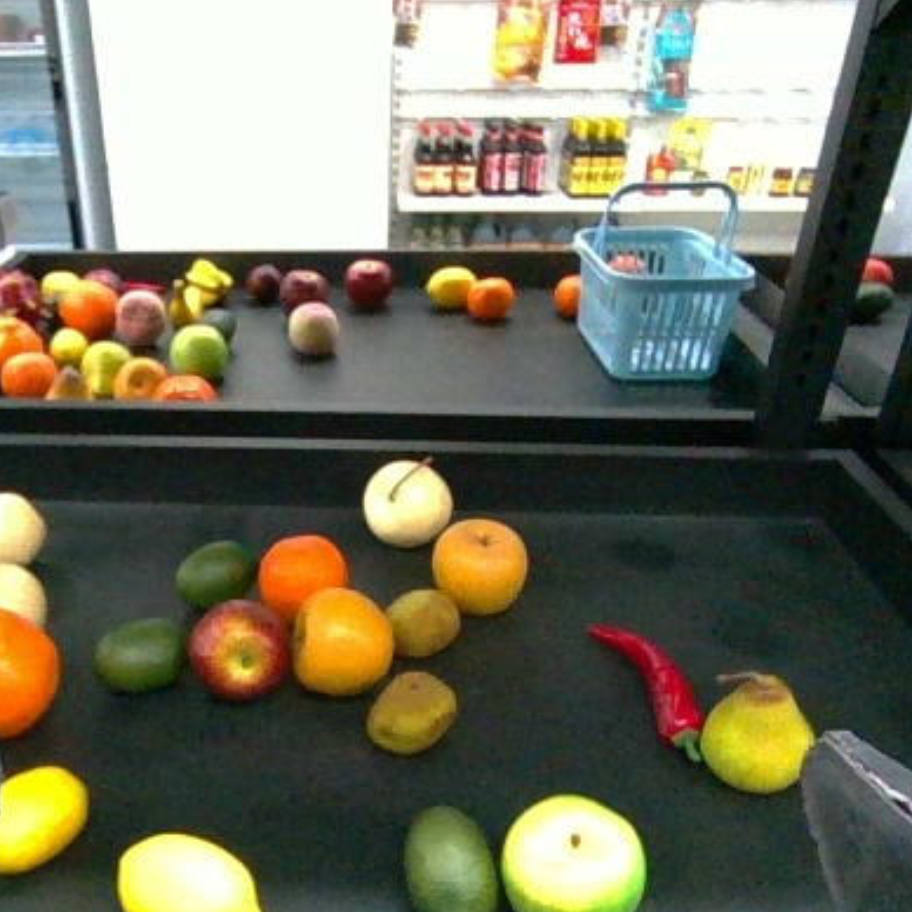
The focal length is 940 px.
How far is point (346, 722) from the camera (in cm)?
73.9
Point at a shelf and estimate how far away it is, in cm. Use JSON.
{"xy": [882, 682], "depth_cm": 76.2}
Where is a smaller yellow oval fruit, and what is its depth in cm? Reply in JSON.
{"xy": [36, 819], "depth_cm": 60.3}
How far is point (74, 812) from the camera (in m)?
0.623
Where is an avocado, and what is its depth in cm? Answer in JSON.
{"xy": [450, 868], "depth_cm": 56.0}
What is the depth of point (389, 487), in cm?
94.5
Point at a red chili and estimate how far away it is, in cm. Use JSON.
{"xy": [668, 687], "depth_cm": 73.1}
